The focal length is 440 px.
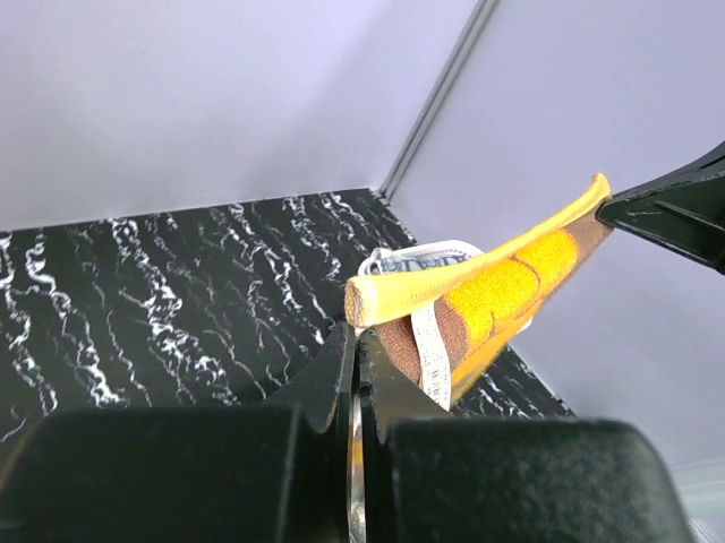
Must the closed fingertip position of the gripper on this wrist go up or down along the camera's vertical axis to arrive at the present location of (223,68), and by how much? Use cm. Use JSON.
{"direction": "up", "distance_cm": 33.2}

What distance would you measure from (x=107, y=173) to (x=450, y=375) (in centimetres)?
69.6

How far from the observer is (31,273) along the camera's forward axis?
622 mm

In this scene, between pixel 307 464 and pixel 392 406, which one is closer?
pixel 307 464

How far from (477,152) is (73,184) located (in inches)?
30.11

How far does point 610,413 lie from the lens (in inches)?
34.51

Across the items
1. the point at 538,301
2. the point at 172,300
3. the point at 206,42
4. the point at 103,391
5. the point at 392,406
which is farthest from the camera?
the point at 172,300

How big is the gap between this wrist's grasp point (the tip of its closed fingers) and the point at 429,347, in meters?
0.032

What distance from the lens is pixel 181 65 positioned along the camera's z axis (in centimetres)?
61.9

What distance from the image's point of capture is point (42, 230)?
677 mm

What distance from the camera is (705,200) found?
0.281 metres

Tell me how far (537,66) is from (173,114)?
0.658 m

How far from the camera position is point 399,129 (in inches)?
40.42

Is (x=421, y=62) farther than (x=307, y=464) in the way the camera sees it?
Yes

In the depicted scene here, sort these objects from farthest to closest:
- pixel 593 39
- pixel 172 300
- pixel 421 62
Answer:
pixel 421 62, pixel 593 39, pixel 172 300

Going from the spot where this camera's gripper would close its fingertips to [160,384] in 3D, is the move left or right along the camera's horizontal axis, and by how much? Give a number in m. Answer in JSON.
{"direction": "left", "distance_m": 0.272}

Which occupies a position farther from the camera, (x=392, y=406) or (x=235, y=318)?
(x=235, y=318)

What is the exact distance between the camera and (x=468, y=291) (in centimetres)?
19.5

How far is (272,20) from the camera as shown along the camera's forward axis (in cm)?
64.9

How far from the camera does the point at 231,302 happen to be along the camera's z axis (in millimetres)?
725

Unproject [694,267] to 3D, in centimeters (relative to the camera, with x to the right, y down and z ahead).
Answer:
(54.4, -1.3, 71.8)

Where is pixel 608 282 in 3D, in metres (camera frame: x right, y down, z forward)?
(0.459, 0.012, 0.823)

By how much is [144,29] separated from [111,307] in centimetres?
37.8

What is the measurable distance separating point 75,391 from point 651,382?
3.049 ft

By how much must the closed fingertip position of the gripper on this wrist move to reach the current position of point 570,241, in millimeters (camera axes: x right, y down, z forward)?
(128, -40, 120)

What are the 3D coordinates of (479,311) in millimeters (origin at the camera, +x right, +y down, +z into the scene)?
(51, 16, 194)

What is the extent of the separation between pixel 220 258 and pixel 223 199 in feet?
0.496
